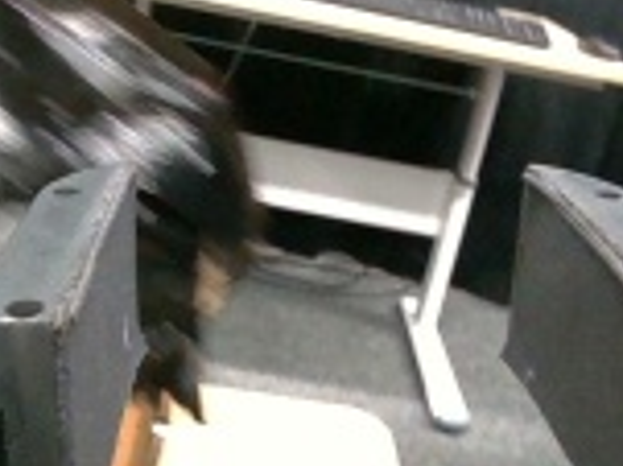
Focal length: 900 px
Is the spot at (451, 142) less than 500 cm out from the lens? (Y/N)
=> Y
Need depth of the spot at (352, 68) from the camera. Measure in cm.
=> 200 cm
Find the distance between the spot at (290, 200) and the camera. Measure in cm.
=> 196 cm
